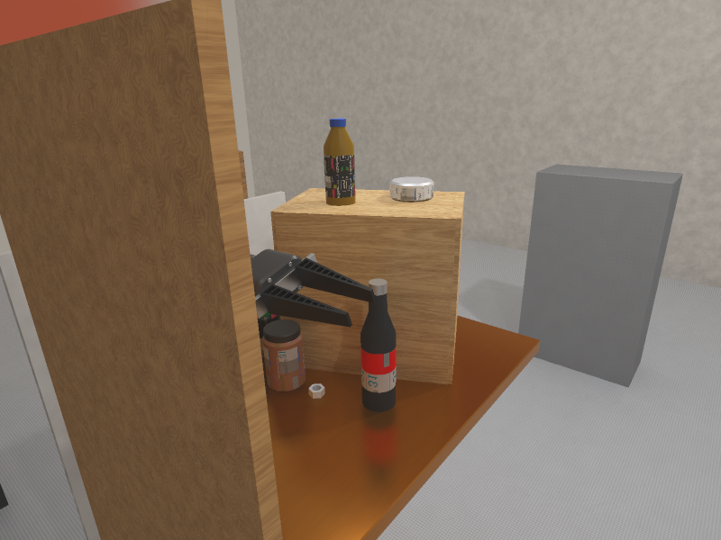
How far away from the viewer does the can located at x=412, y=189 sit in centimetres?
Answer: ~85.9 centimetres
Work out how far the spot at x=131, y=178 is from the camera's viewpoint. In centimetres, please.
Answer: ~36.7 centimetres
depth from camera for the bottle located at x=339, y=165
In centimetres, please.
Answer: ~83.0 centimetres
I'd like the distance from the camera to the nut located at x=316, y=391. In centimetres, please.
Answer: ~83.4 centimetres
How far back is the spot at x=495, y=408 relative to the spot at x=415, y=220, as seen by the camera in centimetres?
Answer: ~127.0 centimetres
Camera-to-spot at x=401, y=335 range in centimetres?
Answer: ~85.1 centimetres
